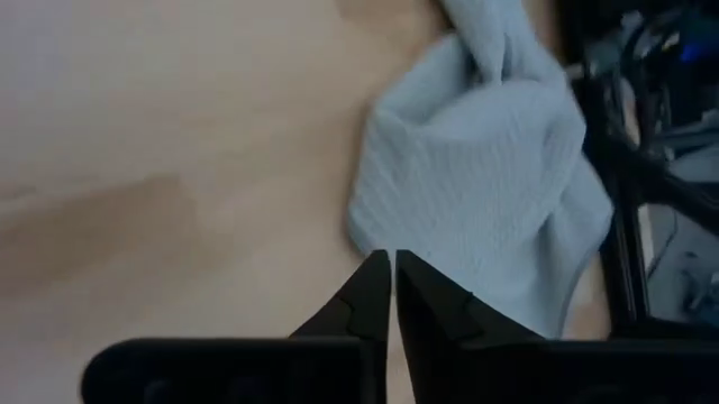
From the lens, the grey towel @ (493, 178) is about 24.3 cm away.
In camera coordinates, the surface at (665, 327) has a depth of 40.5 cm.
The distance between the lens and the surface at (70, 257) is 12.2 cm.
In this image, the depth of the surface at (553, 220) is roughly 29.7 cm.
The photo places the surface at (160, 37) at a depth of 13.8 cm.
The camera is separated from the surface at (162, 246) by 13.9 cm.
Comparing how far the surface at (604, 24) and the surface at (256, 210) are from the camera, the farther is the surface at (604, 24).
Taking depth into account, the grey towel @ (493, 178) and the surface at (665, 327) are 33.8 cm apart.
